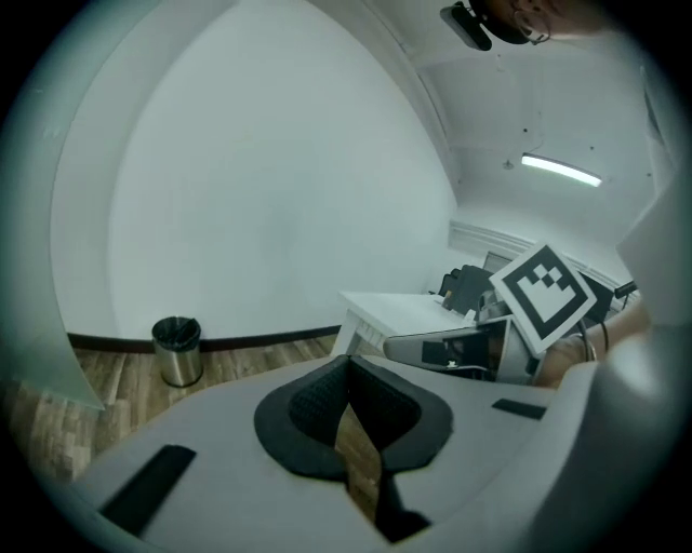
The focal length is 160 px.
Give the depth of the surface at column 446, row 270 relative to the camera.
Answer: 3.419m
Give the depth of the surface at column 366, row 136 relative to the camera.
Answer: 1.031m
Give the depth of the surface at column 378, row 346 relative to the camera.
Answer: 0.374m
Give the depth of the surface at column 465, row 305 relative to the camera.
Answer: 0.685m
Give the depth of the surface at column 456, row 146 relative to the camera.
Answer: 2.139m
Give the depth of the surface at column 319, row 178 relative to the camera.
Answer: 0.945m
